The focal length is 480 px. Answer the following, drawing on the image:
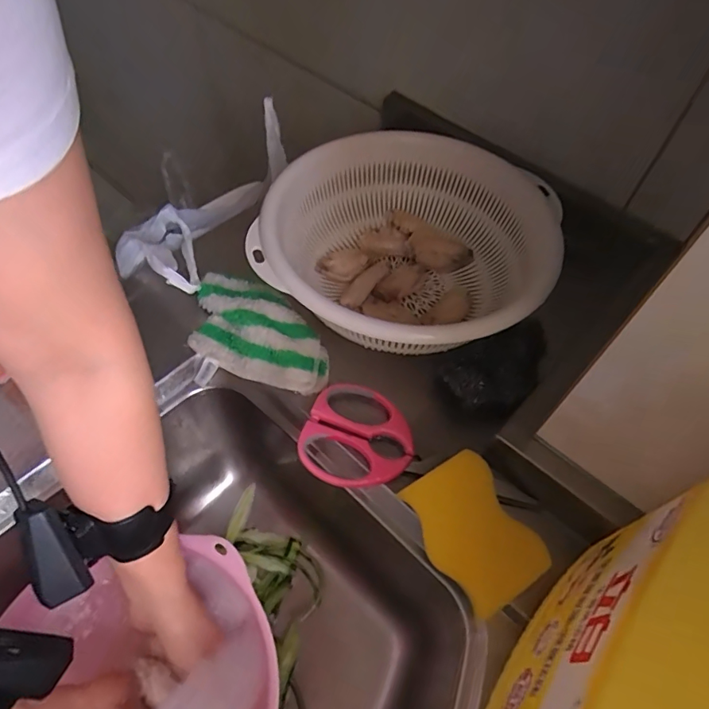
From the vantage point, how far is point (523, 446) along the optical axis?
0.383 meters

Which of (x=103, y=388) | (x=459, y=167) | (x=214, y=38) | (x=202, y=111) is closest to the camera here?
(x=103, y=388)

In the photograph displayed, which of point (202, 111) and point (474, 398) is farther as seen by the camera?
point (202, 111)

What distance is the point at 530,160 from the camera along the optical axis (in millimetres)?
583

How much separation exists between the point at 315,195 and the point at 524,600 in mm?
424

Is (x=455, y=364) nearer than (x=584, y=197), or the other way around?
(x=455, y=364)

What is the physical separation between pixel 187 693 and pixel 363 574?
19.6cm

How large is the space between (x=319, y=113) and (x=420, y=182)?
1.250 feet

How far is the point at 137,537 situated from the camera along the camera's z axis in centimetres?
35.0

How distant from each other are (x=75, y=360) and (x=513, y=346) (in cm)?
35.7

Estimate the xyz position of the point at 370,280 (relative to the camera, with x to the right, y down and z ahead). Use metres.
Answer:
(0.017, -0.077, 0.509)

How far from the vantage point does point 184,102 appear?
113.6 centimetres

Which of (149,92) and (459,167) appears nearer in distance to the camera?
(459,167)

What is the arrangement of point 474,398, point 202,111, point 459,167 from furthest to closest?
1. point 202,111
2. point 459,167
3. point 474,398

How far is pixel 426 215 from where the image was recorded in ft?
1.892

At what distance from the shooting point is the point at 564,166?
0.564 m

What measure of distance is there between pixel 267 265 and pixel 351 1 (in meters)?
0.377

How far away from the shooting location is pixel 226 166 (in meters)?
1.169

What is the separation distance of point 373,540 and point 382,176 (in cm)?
40.7

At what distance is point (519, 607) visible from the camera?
0.361 m

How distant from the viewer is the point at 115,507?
33.8cm

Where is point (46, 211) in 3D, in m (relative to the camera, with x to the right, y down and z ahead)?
(-0.146, -0.068, 0.229)

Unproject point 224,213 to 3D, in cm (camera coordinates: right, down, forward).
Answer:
(-17.9, -19.5, 66.7)
